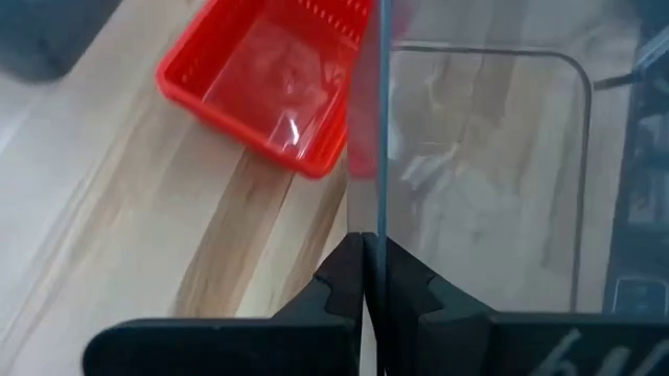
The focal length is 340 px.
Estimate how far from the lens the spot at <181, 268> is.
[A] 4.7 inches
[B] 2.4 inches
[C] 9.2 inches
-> [C]
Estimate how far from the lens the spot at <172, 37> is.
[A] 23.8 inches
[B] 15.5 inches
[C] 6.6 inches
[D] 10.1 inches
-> [D]
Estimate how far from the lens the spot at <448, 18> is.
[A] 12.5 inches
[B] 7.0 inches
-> [A]
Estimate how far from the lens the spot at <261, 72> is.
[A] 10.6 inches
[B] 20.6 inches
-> [A]
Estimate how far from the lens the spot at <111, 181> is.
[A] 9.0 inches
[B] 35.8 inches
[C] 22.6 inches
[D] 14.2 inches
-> [A]
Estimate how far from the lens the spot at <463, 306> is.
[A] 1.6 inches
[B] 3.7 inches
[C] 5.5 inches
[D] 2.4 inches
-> [D]
